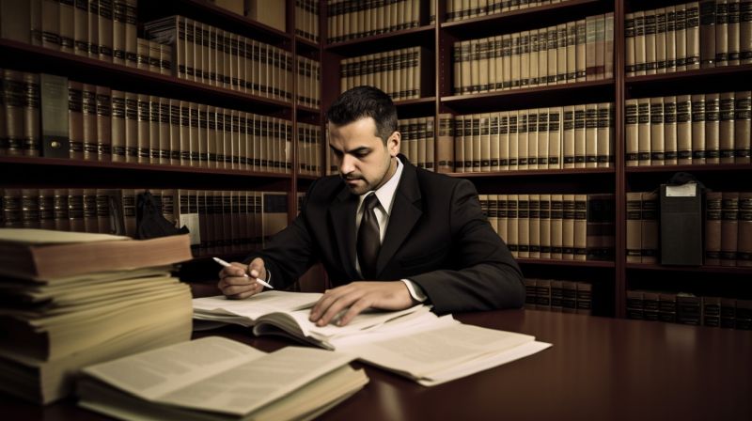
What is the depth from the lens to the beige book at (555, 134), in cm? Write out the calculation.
Edges: (556, 107), (555, 168)
Actual span across the line of sight ~ 29.0 cm
Apparent span = sqrt((556 - 555)**2 + (168 - 107)**2) = 61 px
Focal length ~ 540 px
Distance from the camera = focal length * actual span / apparent span = 540 * 29.0 / 61 = 256.7 cm
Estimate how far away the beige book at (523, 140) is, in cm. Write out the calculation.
Edges: (523, 110), (522, 169)
Actual span across the line of sight ~ 29.2 cm
Apparent span = sqrt((523 - 522)**2 + (169 - 110)**2) = 59 px
Distance from the camera = focal length * actual span / apparent span = 540 * 29.2 / 59 = 267.3 cm
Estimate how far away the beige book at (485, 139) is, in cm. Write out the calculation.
Edges: (484, 113), (484, 171)
Actual span across the line of sight ~ 29.1 cm
Apparent span = 171 - 113 = 58 px
Distance from the camera = focal length * actual span / apparent span = 540 * 29.1 / 58 = 270.9 cm
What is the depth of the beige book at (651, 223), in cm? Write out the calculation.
Edges: (650, 192), (650, 263)
Actual span across the line of sight ~ 31.0 cm
Apparent span = 263 - 192 = 71 px
Distance from the camera = focal length * actual span / apparent span = 540 * 31.0 / 71 = 235.8 cm
